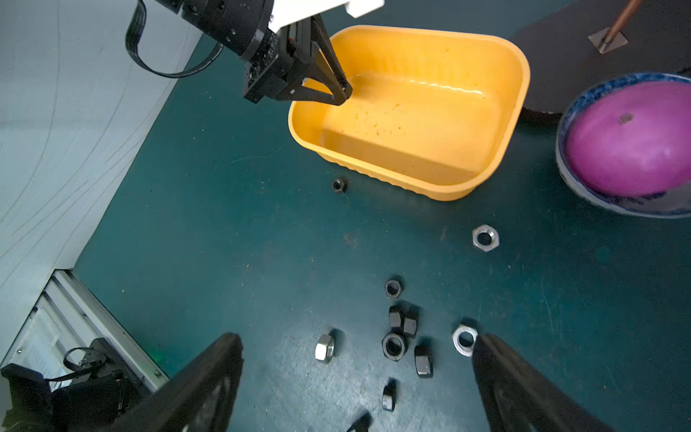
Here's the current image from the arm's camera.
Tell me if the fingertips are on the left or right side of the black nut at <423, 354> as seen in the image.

left

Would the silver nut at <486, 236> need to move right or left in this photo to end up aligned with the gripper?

left

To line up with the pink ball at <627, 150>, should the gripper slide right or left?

right

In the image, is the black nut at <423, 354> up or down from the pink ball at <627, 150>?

down

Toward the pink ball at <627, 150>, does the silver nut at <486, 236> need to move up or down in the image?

up

